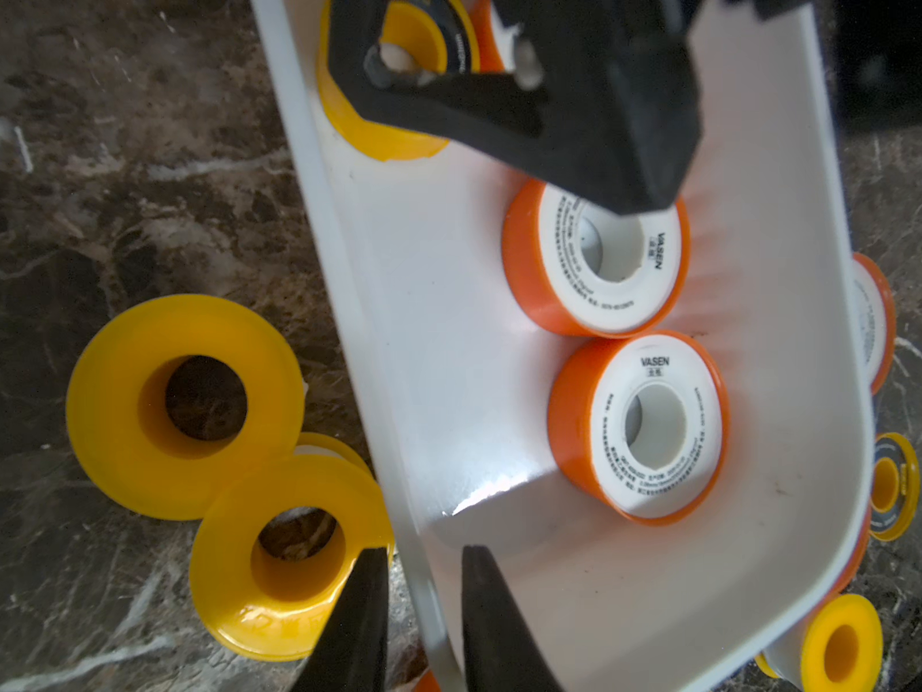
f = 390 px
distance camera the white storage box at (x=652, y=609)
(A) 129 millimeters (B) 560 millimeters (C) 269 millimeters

A

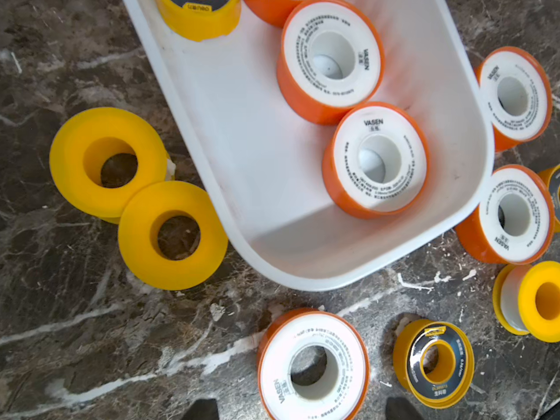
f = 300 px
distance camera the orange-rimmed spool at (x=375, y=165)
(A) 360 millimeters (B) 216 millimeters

B

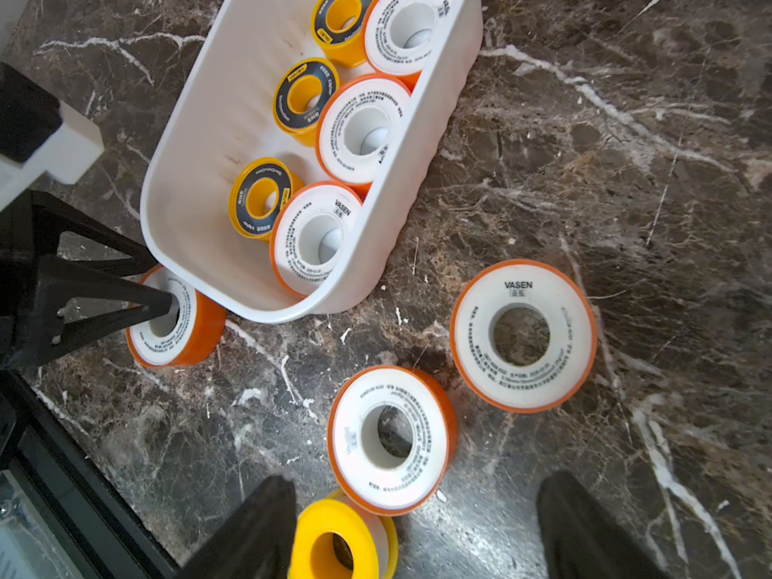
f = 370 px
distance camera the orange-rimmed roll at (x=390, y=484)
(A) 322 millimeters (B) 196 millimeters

B

